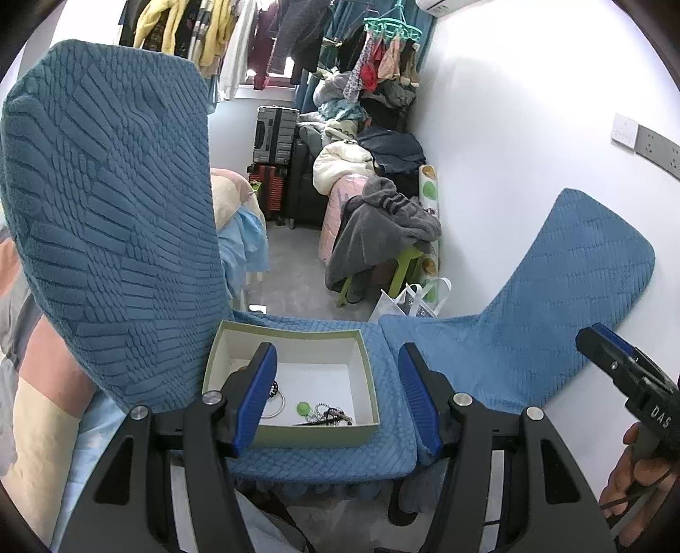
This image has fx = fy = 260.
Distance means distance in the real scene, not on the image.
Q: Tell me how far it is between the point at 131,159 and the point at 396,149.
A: Best guess: 1348 mm.
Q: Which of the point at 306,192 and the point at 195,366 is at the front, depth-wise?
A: The point at 195,366 is closer to the camera.
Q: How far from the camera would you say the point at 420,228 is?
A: Its depth is about 924 mm.
